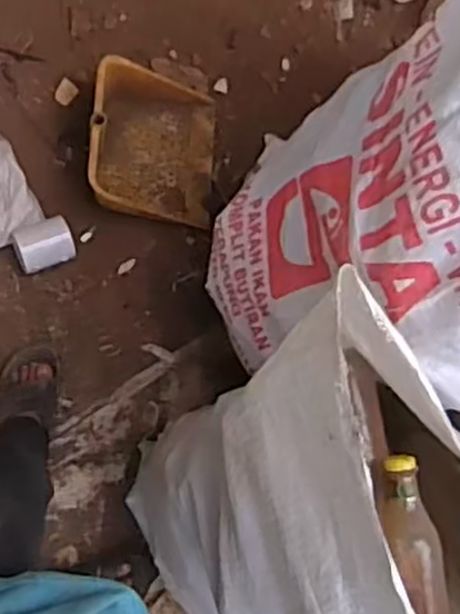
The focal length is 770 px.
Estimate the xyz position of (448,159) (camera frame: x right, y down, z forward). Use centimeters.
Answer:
(22.0, -15.0, 82.8)

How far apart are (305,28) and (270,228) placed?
757 millimetres

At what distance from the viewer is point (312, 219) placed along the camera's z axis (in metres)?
1.01

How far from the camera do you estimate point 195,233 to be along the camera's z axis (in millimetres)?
1518

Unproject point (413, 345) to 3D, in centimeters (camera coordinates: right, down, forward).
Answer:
(19.6, 4.2, 86.6)

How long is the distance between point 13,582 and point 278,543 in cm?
38.0

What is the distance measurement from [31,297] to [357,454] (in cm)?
84.5

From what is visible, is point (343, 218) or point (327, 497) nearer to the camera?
point (327, 497)

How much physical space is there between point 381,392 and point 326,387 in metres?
0.17

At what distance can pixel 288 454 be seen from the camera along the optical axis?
2.703ft

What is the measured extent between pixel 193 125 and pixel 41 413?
665mm

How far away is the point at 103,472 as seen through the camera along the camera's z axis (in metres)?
1.38

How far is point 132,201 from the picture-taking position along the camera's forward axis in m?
1.49

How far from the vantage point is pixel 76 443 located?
1.38m

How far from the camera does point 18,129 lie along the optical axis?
4.805 ft

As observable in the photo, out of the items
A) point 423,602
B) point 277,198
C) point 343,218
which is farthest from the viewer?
point 277,198

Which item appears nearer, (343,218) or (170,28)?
(343,218)

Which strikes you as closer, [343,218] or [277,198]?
[343,218]

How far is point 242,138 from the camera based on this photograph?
5.242 ft

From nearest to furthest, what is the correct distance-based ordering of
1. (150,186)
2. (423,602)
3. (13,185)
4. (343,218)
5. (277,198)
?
(423,602) → (343,218) → (277,198) → (13,185) → (150,186)

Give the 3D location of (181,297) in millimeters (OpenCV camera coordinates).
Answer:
(-96, -17, 1491)

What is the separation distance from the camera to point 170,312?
1.48 meters

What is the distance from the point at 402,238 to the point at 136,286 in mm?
715
